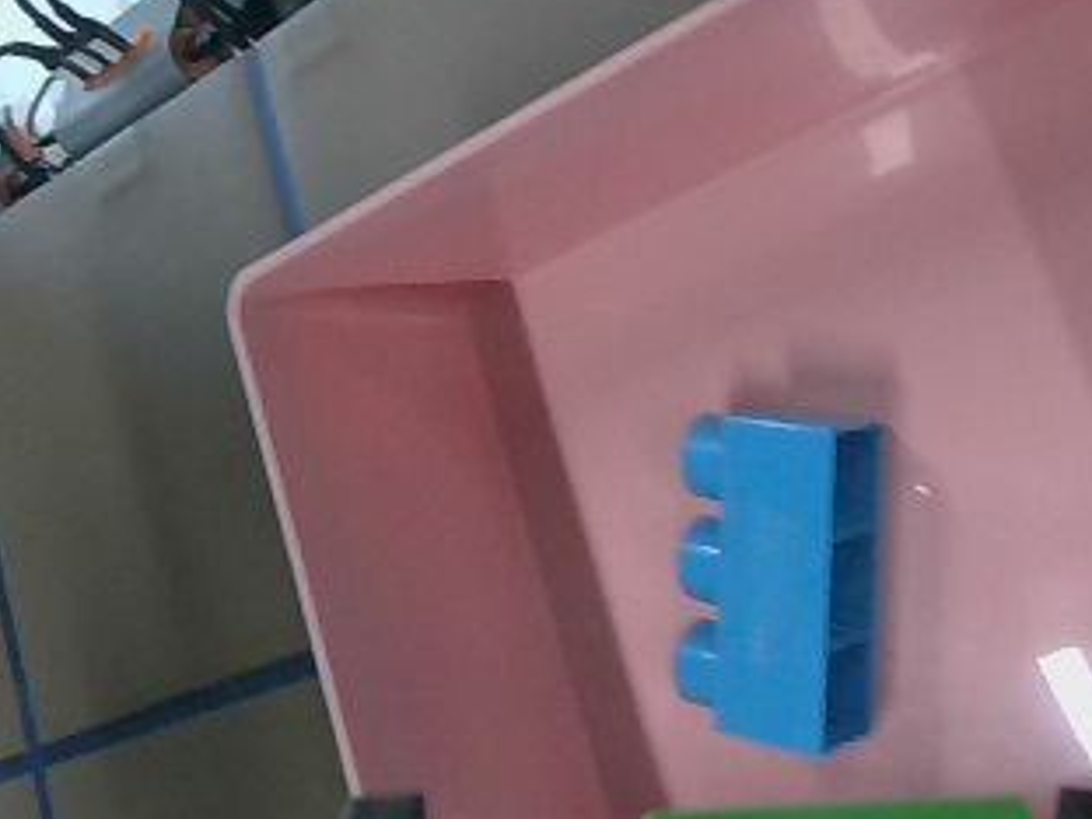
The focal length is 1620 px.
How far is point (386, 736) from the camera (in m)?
0.483
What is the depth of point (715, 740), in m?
0.523
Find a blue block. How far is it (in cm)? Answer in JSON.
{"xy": [778, 663], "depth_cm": 46.7}
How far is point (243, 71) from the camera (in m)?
0.644
